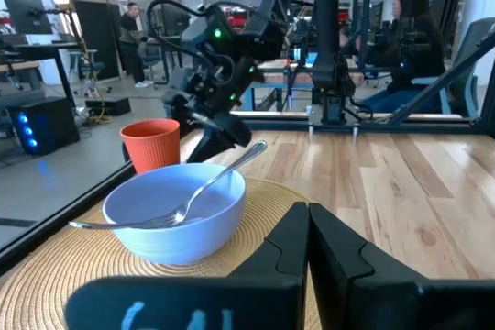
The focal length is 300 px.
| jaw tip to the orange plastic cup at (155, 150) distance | 40 centimeters |
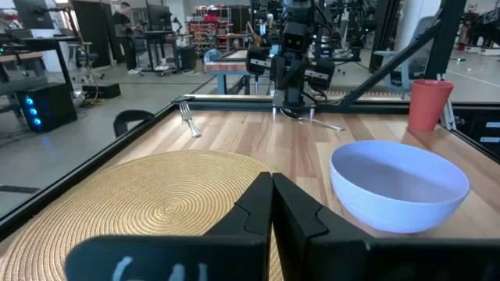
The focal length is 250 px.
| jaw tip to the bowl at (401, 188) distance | 33 centimeters |
